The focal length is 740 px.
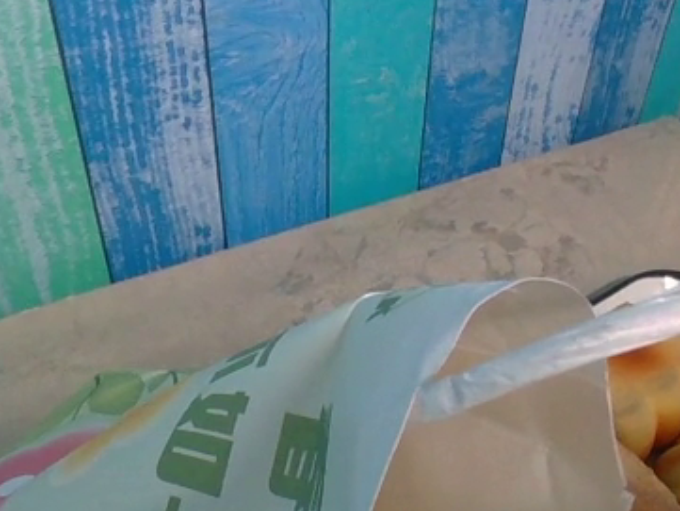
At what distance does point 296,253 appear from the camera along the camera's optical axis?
0.580 metres

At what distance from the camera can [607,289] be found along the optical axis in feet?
1.788

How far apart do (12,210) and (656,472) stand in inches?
17.11

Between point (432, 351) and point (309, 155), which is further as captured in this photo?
point (309, 155)

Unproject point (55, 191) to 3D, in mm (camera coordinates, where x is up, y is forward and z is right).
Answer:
(43, 507, -195)

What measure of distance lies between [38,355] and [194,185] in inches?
6.61

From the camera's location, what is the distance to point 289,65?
21.70 inches

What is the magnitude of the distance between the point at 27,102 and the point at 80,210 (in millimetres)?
85

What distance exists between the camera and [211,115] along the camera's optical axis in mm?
540

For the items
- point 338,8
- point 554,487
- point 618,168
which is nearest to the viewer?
point 554,487

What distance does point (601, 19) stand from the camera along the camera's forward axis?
688 millimetres

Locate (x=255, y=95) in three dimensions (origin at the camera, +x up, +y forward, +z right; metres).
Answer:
(0.116, 0.549, -0.062)

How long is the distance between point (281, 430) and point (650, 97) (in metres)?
0.759

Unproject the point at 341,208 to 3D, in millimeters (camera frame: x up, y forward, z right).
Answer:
(40, 645, 1)

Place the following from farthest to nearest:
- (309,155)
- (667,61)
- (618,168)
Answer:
(667,61) > (618,168) > (309,155)

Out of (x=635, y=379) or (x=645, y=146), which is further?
(x=645, y=146)

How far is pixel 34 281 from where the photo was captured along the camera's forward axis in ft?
1.743

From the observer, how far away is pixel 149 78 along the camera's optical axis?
0.503 meters

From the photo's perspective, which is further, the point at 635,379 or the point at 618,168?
the point at 618,168

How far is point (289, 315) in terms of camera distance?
522 millimetres

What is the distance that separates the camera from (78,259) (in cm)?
54.0

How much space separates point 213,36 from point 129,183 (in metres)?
0.119

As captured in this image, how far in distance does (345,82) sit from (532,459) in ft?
1.534
